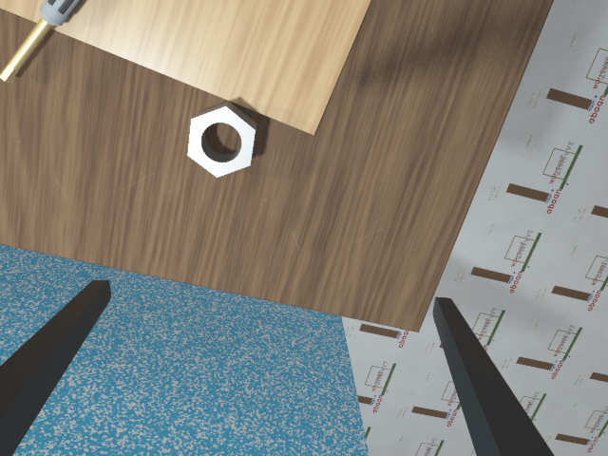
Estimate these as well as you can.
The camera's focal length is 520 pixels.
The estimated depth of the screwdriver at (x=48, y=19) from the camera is 29.1 centimetres.
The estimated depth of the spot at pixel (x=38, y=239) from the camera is 35.8 centimetres.
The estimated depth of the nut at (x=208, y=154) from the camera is 32.6 centimetres.
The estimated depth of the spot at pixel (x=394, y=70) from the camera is 32.5 centimetres.
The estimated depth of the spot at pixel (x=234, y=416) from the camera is 47.4 centimetres.
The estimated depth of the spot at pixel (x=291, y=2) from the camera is 30.6 centimetres.
